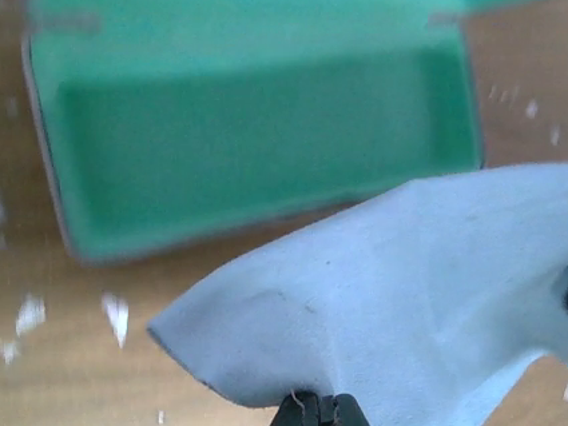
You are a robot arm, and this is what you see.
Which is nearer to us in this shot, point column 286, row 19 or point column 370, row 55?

Point column 286, row 19

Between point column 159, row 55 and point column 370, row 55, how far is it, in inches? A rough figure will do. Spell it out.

Three inches

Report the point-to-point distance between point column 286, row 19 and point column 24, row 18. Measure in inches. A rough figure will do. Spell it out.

Three inches

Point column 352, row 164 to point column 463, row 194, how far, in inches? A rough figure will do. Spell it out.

Three inches

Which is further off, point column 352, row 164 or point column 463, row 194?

Point column 352, row 164

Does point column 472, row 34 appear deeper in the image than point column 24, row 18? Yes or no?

Yes

